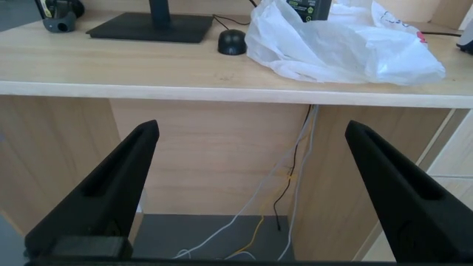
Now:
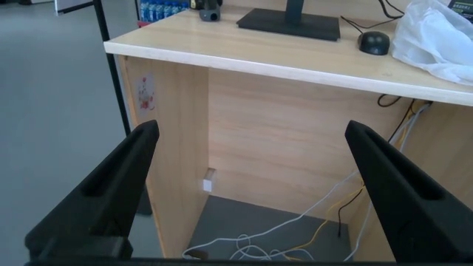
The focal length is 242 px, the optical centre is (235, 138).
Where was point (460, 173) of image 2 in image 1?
[352, 158]
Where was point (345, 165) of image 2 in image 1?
[269, 161]
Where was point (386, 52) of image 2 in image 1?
[243, 51]
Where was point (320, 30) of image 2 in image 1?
[184, 32]
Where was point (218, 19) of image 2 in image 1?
[71, 29]
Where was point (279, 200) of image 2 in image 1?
[216, 205]
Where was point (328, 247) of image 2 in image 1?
[268, 244]
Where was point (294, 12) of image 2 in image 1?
[160, 13]
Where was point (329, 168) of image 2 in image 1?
[254, 166]
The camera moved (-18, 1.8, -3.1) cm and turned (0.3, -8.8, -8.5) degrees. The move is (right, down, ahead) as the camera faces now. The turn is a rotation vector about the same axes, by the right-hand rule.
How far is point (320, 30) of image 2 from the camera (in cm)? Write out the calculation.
Same point in image 1: (184, 32)
Lens distortion: small
Corrected for the turn = (184, 32) rotated by (-0.3, 8.8, 8.5) degrees = (238, 32)
Parallax in x = 238 - 320 = -82 px
Pixels from centre = 238 - 235 = 3 px
Depth = (focal length × move right - pixels from centre × move ahead) / parallax = (242 × (-18) - 3 × (-3.1)) / (-82) = (-4356 - (-9.3)) / (-82) = -4346.7 / (-82) = 53.0 cm
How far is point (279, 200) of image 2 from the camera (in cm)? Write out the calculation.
Same point in image 1: (216, 205)
Lens distortion: small
Corrected for the turn = (216, 205) rotated by (-0.3, 8.8, 8.5) degrees = (243, 205)
Parallax in x = 243 - 279 = -36 px
Pixels from centre = 243 - 235 = 8 px
Depth = (focal length × move right - pixels from centre × move ahead) / parallax = (242 × (-18) - 8 × (-3.1)) / (-36) = (-4356 - (-24.8)) / (-36) = -4331.2 / (-36) = 120.3 cm
